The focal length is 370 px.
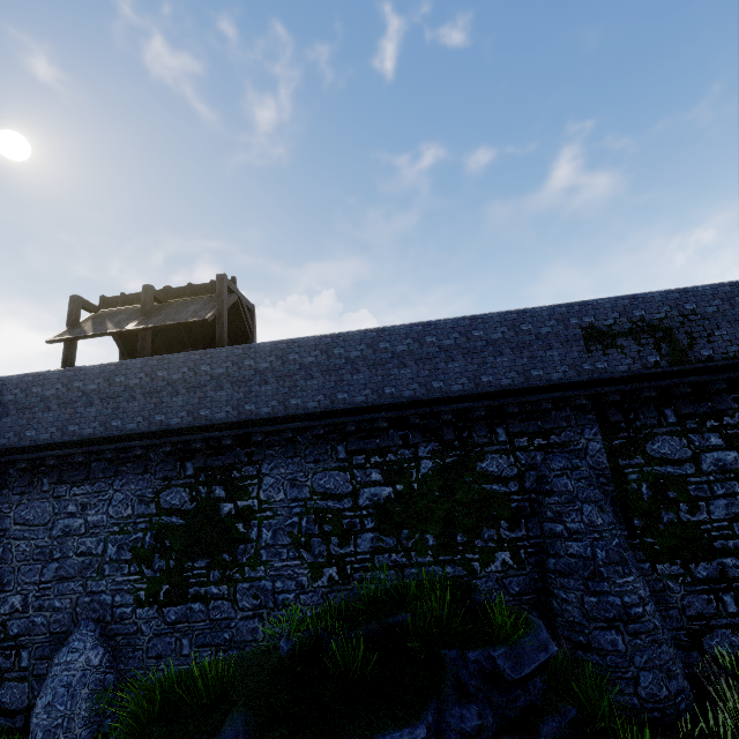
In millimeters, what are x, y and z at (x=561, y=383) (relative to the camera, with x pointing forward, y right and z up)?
(11070, 5760, -432)

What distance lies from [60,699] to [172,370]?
916 centimetres

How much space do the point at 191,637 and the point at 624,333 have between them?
621 inches

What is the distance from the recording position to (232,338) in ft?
54.1

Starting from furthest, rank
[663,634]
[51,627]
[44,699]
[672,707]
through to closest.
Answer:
[51,627] > [44,699] > [663,634] > [672,707]

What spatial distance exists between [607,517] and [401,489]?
5.57 meters

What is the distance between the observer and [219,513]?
1157 centimetres

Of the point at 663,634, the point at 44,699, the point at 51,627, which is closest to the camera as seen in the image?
the point at 663,634

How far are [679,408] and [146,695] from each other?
48.0 ft

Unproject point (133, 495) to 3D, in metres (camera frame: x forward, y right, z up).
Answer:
(11.96, -7.64, -4.09)

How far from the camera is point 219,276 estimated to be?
14156 millimetres

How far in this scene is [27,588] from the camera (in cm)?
1154

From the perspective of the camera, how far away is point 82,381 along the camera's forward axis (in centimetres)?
1261

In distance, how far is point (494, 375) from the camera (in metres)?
11.4

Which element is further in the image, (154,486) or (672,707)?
(154,486)

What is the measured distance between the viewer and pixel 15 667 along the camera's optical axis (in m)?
11.0

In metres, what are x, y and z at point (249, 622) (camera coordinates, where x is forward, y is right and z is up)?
(10.70, -3.46, -7.34)

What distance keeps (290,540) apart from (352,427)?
3.87 metres

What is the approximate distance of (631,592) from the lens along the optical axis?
29.0 ft

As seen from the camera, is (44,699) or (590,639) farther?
(44,699)

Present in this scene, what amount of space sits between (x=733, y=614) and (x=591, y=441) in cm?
534

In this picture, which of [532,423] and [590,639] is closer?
[590,639]

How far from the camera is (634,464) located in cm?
1082
